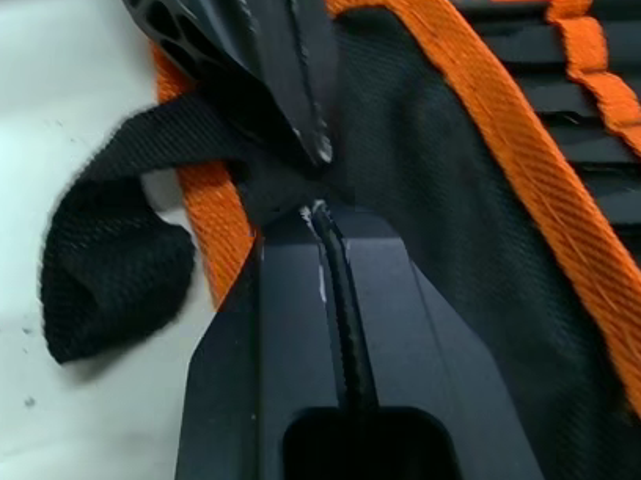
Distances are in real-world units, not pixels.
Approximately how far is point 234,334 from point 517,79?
0.10 meters

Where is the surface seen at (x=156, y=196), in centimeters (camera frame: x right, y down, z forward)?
(-2.9, -0.8, 10.6)

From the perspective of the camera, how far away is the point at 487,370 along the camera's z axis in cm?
6.6

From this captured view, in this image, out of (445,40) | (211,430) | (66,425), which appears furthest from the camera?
(445,40)

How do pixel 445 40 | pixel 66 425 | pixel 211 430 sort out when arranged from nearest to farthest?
pixel 211 430 < pixel 66 425 < pixel 445 40

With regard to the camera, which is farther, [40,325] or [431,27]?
[431,27]

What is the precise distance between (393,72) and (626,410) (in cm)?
7.1

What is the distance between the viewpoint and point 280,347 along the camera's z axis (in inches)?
2.46

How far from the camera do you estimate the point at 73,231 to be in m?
0.10

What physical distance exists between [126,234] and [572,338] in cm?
7.4

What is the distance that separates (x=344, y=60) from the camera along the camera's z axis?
12.3cm

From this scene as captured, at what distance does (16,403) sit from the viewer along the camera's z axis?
93 mm

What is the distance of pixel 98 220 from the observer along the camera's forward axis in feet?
0.32

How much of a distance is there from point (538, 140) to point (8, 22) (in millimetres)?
103

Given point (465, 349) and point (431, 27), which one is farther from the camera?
point (431, 27)

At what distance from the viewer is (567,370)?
0.10 meters

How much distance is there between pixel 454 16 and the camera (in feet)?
0.40

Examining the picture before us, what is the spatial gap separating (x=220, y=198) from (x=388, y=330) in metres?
0.05

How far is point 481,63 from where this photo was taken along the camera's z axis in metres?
0.12

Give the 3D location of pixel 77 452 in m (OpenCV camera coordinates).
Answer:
(-0.037, 0.032, 0.093)

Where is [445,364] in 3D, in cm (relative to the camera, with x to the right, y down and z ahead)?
(1.2, 1.2, 6.5)

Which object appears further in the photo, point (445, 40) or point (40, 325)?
point (445, 40)

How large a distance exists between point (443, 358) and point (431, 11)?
8.3 cm
